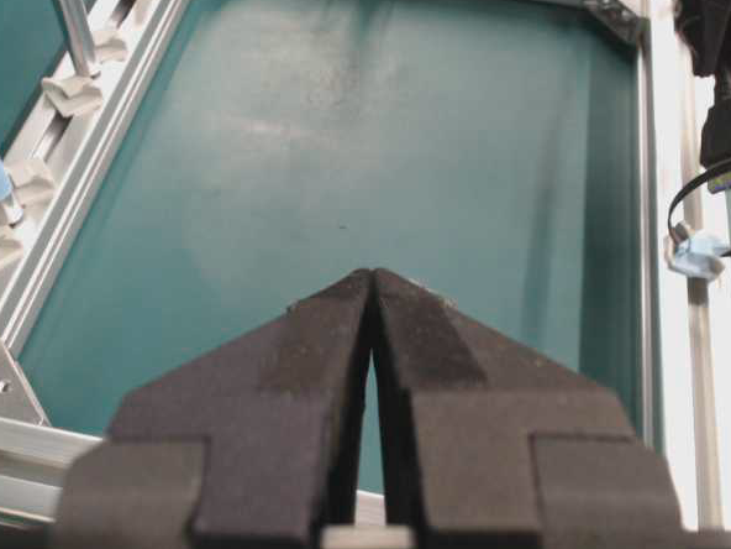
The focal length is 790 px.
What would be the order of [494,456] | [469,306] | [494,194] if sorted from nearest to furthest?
[494,456], [469,306], [494,194]

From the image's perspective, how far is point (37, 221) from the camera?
30.3 cm

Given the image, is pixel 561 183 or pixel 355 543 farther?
pixel 561 183

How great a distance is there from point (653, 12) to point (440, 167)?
0.144 meters

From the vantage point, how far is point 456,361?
0.091 m

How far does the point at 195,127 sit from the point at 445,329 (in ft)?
0.955

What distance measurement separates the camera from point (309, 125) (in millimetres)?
376

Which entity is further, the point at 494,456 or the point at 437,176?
the point at 437,176

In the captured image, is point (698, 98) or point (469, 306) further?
point (698, 98)

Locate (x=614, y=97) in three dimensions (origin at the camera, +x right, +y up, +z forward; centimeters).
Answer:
(12.7, 9.0, 40.1)

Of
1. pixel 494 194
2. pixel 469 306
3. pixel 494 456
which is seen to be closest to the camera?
pixel 494 456

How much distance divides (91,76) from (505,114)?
196 mm

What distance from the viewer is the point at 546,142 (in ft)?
1.251

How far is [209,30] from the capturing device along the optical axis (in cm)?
40.7

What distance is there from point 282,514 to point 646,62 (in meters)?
0.385

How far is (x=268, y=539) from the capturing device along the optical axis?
6.3 centimetres

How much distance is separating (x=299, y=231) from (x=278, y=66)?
104mm

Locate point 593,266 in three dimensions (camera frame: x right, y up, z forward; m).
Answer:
(0.099, 0.004, 0.344)

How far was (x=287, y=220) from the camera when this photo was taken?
1.135ft

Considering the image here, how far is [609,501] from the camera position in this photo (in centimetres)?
6.6

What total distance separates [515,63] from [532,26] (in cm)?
3.2

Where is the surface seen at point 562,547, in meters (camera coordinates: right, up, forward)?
(0.016, -0.022, 0.064)

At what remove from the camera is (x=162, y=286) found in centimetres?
32.3
